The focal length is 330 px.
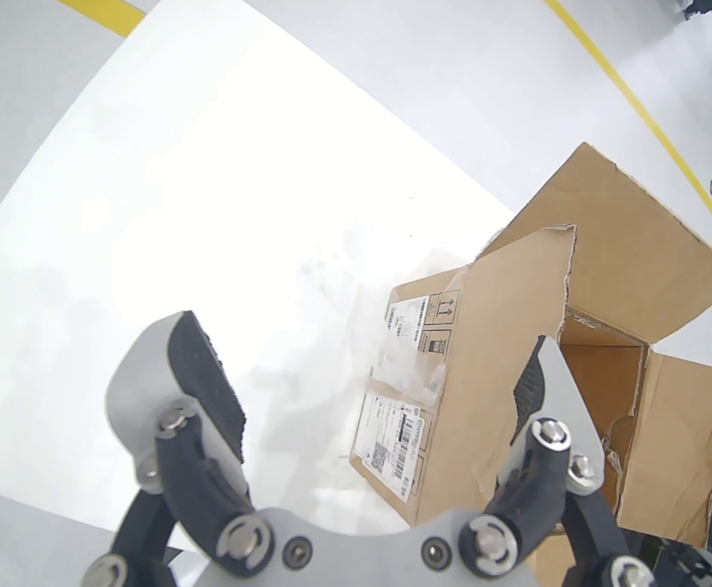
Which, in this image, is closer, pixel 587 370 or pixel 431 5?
pixel 587 370

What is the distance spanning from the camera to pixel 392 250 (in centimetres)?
45.1

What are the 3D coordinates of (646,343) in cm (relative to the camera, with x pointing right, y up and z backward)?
(38.1, -6.4, -39.2)

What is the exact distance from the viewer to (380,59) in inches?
46.89

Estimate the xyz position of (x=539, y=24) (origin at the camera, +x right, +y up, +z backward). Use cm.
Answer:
(86.6, 127.8, -152.1)

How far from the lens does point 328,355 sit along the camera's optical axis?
1.327 ft

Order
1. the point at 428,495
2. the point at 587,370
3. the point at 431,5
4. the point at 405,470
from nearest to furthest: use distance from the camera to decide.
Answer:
1. the point at 428,495
2. the point at 405,470
3. the point at 587,370
4. the point at 431,5

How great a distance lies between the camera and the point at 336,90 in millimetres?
444

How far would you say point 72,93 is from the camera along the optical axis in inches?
33.02

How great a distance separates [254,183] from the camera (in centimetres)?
39.4

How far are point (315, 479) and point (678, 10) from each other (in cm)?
382.1

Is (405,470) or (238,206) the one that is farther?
(238,206)

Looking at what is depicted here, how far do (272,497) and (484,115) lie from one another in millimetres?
1513

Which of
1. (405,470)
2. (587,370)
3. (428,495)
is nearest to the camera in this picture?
(428,495)

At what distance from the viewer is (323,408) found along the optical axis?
39.5 centimetres

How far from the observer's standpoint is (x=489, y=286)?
254 mm

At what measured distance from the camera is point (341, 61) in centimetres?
113.5

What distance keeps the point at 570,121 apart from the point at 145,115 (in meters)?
1.833

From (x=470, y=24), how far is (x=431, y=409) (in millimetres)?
1682

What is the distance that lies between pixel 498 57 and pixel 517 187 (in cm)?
56.5

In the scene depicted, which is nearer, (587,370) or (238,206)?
(238,206)

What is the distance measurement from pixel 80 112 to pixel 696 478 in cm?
81.8

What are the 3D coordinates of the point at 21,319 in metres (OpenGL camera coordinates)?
(-0.320, -0.023, -0.304)
